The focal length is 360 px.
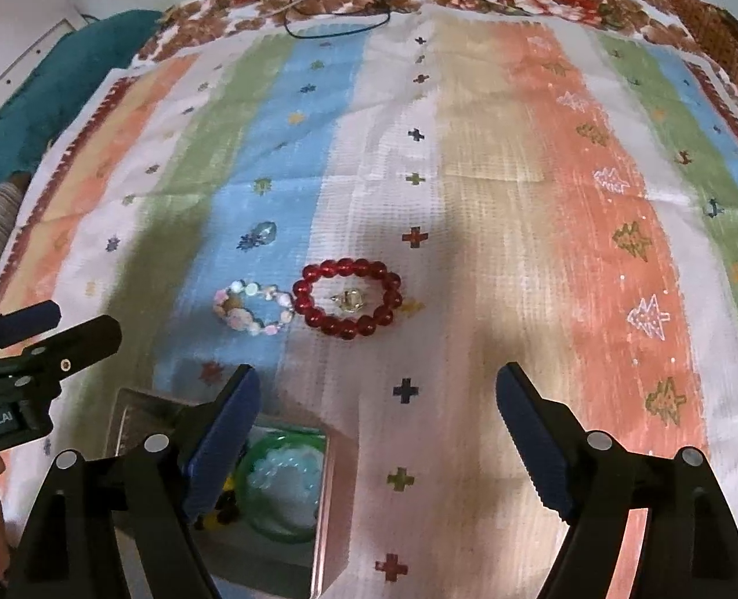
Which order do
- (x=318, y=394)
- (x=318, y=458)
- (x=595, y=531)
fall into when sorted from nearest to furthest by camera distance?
(x=595, y=531), (x=318, y=458), (x=318, y=394)

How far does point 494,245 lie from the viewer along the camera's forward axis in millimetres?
253

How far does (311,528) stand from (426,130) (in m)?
0.343

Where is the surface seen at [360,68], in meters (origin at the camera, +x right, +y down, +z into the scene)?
(-0.014, -0.295, 0.390)

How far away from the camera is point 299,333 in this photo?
248 millimetres

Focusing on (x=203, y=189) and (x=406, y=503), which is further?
(x=203, y=189)

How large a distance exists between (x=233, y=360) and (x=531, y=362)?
8.16 inches

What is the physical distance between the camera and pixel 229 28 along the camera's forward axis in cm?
54.4

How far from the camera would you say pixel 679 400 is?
0.583ft

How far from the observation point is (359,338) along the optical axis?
0.239 m

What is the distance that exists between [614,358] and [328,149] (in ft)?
1.003

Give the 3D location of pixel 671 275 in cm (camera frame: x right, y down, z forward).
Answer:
(25.2, -1.6, 21.9)

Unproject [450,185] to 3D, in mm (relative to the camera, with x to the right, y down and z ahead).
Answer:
(68, -94, 282)

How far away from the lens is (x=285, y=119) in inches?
14.26

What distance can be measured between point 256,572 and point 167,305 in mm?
224

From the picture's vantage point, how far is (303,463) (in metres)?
0.207

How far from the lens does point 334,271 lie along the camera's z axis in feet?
0.861

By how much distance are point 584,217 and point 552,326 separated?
0.106 metres

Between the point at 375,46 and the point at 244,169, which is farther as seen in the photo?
the point at 375,46

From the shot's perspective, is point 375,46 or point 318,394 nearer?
point 318,394

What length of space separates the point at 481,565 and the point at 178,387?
0.797 ft

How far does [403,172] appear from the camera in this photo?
0.296 metres

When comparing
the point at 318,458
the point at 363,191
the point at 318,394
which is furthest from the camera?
the point at 363,191
